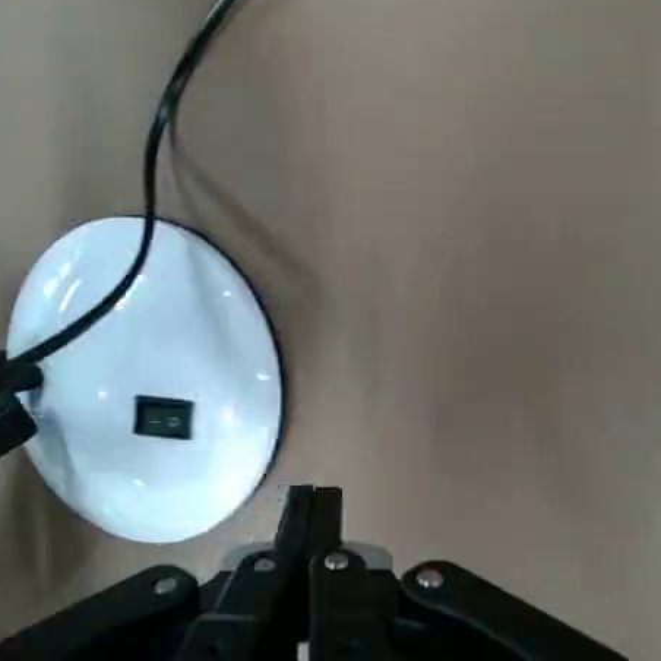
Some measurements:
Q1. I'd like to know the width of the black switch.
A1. 1.6 centimeters

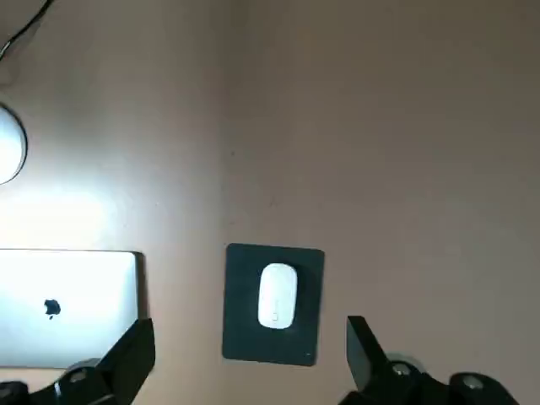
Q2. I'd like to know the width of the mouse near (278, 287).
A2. 6.0 centimeters

